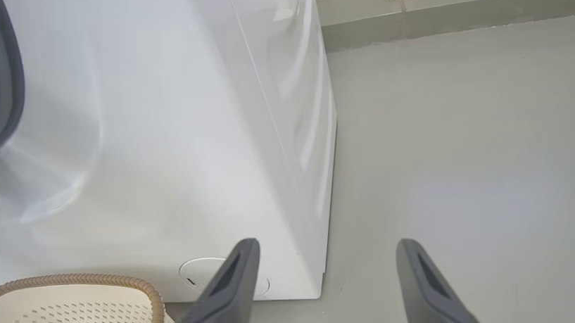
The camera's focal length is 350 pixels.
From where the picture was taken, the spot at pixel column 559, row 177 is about 48 cm away.
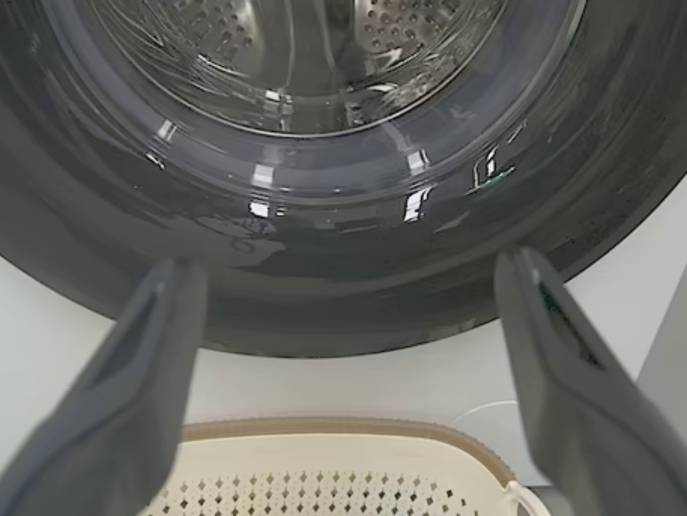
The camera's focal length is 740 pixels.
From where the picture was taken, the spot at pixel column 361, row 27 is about 44 cm away.
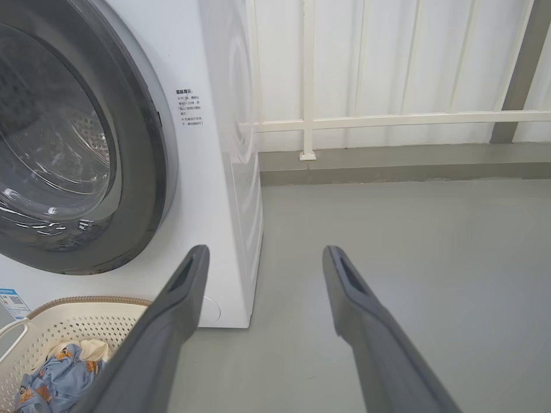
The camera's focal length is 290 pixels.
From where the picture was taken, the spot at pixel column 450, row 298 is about 67 cm away.
